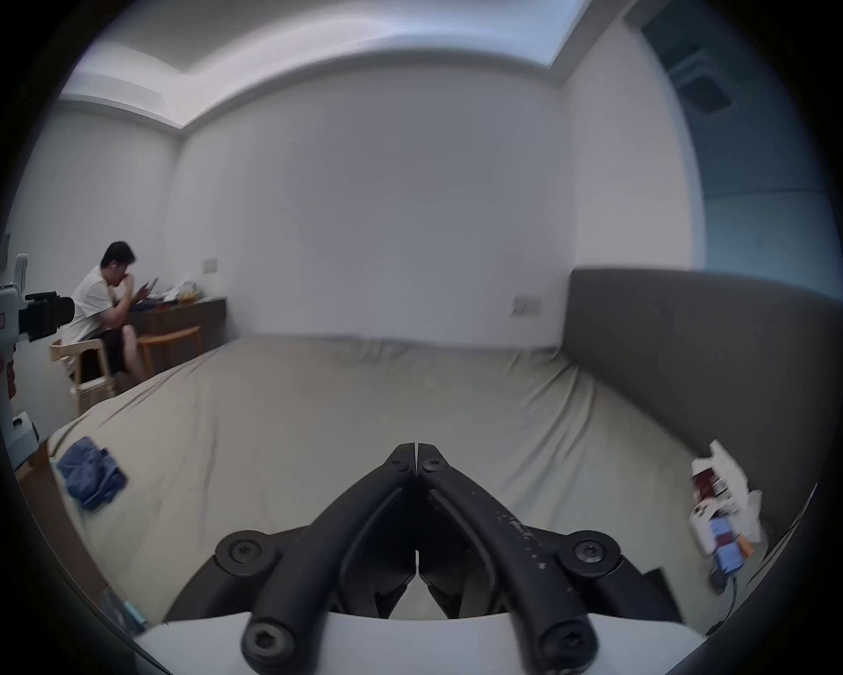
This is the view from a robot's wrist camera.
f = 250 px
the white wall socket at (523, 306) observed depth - 135.0 centimetres
